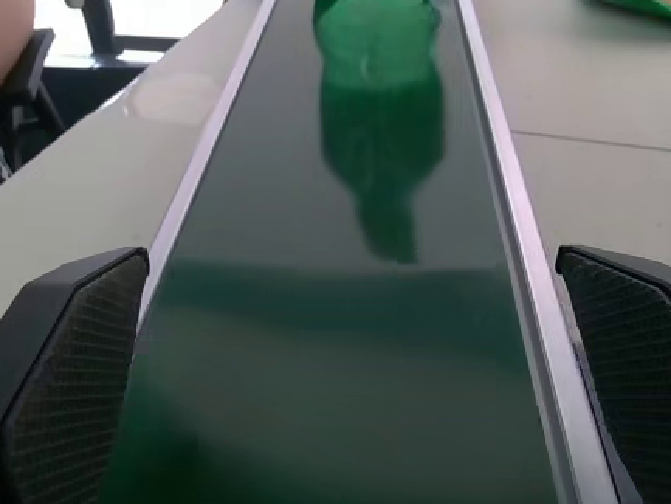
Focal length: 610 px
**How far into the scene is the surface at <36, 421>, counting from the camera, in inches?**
2.4 in

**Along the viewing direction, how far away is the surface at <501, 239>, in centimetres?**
14.6 cm

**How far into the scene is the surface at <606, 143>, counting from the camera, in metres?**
0.300 m

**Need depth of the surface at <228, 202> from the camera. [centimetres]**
15.8 cm

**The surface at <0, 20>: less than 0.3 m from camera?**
no

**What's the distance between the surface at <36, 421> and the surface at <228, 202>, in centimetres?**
10.1 cm

